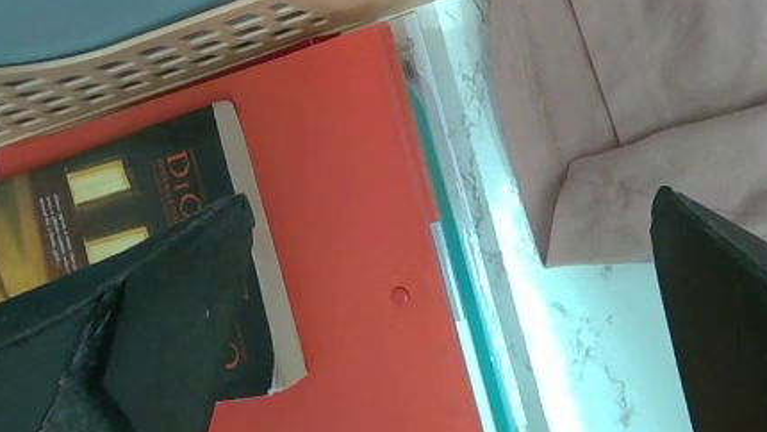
<question>So in this frame, is the gripper off to the right or the left of the cloth at [757, 4]?</question>
<answer>left</answer>
<question>Is advancing the gripper 10 cm enough to take its fingertips past the cloth at [757, 4]? Yes or no?</question>
<answer>no</answer>
